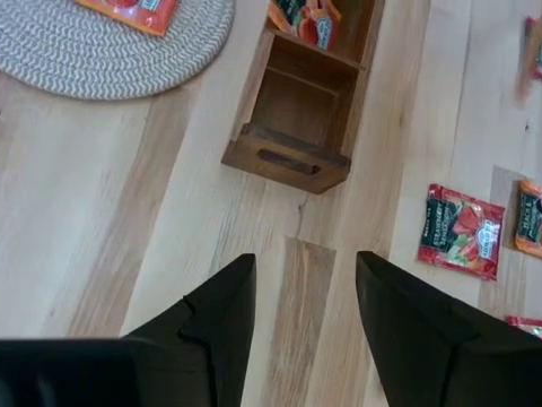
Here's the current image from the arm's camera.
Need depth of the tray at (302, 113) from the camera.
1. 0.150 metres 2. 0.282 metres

2

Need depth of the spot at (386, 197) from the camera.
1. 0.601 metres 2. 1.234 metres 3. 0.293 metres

3

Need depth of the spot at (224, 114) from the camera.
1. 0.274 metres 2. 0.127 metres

1

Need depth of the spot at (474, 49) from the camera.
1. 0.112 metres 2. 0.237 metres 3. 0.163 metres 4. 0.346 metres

4

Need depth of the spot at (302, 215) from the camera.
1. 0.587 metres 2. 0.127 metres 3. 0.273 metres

3

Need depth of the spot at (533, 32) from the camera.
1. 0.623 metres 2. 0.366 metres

2

